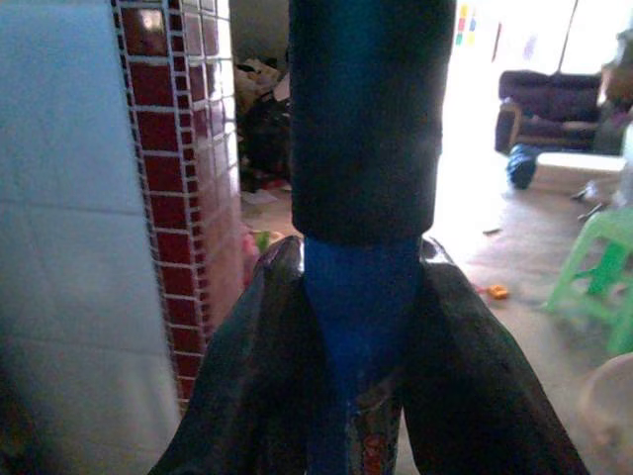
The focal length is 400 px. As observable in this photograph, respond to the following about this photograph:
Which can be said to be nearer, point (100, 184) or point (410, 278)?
point (410, 278)

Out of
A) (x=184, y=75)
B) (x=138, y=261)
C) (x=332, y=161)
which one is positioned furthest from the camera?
(x=138, y=261)

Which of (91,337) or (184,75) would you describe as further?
(91,337)

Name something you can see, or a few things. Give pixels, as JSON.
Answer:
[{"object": "black end cap", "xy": [364, 148]}]

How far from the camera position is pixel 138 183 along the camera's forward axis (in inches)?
19.42

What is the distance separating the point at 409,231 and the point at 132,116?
1.543 feet

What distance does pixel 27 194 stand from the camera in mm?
534

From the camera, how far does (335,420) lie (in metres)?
0.074

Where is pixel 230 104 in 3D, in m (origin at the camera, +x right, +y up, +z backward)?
(-0.129, 0.191, -0.600)

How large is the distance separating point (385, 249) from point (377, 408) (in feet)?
0.105

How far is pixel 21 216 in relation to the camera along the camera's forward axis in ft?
1.809

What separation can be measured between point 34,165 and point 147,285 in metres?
0.207

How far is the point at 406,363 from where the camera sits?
0.071 meters

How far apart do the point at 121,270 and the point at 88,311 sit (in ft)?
0.356

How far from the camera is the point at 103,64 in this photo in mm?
438

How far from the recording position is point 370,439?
0.077 metres

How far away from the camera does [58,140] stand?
1.608 feet

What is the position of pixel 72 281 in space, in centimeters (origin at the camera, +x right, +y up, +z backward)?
(-35.7, -7.1, -58.8)
